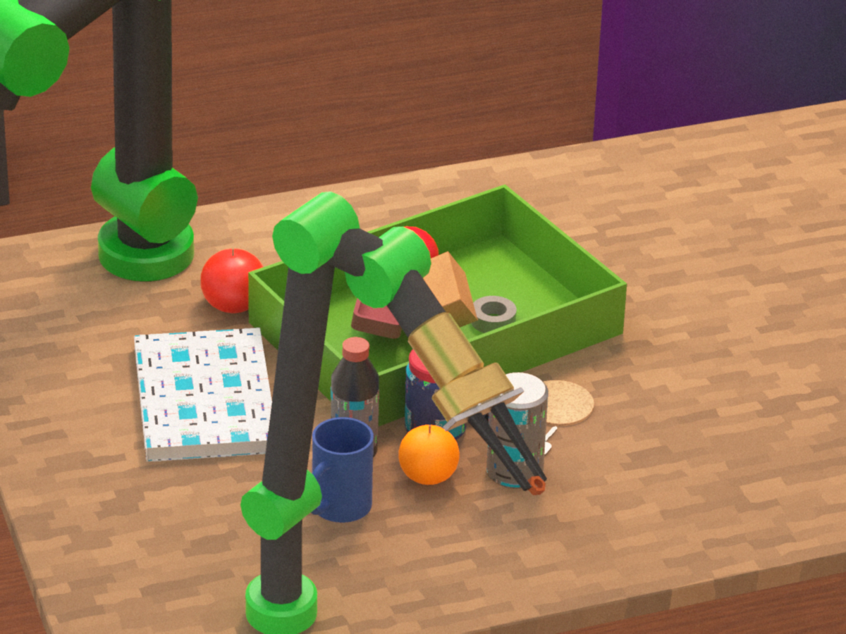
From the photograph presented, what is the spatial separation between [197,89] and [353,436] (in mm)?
2582

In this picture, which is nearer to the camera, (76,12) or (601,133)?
(76,12)

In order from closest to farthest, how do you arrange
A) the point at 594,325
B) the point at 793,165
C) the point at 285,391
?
the point at 285,391
the point at 594,325
the point at 793,165

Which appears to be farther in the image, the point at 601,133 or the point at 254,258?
the point at 601,133

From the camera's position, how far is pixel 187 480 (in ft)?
11.130

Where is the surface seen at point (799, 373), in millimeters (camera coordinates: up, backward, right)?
(-69, -3591, 456)

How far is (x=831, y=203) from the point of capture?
3902 millimetres

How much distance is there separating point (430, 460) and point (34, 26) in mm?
668

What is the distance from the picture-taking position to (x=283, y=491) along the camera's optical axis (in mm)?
3076

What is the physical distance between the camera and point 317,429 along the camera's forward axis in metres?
3.320

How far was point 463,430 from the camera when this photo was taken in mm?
3464

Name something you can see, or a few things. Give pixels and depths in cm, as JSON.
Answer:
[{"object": "nut", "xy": [538, 483], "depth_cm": 286.5}, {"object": "bottle", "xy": [356, 387], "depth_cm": 336.5}]

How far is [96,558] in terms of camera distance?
3.277 metres

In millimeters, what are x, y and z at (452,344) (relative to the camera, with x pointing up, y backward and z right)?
(-27, -2870, 29)

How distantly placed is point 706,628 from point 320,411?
125.6cm

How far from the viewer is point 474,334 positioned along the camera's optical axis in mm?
3636

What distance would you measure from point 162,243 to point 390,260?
0.889 metres

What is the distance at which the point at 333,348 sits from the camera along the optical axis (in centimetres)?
348.2
